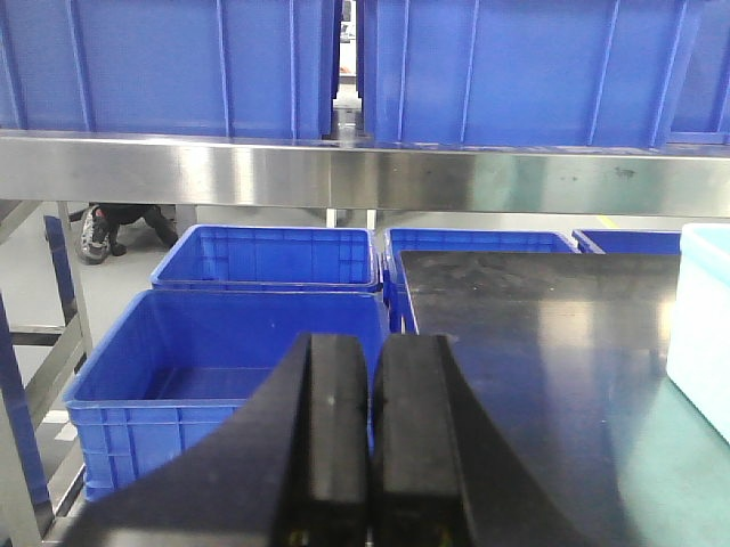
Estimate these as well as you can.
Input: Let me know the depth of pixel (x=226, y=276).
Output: Its depth is about 1.270 metres.
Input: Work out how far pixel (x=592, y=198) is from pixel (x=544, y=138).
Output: ~0.091 metres
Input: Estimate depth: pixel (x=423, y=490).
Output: It's 0.075 metres away.
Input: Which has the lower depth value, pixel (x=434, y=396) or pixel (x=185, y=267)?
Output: Should be pixel (x=434, y=396).
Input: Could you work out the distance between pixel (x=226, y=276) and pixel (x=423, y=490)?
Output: Approximately 1.230 metres.
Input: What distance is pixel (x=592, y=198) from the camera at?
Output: About 0.536 metres.
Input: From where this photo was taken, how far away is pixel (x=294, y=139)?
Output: About 0.561 metres.
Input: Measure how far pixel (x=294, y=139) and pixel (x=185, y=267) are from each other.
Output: It comes to 0.654 metres.
